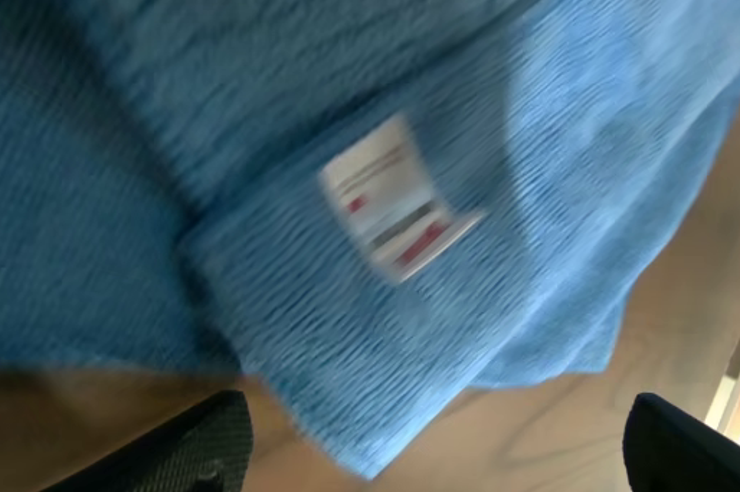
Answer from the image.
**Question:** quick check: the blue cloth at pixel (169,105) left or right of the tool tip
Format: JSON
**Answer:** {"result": "left"}

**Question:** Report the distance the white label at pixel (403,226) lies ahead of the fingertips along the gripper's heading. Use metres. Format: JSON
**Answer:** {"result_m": 0.022}

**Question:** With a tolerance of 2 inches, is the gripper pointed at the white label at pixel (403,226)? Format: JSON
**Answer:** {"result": true}

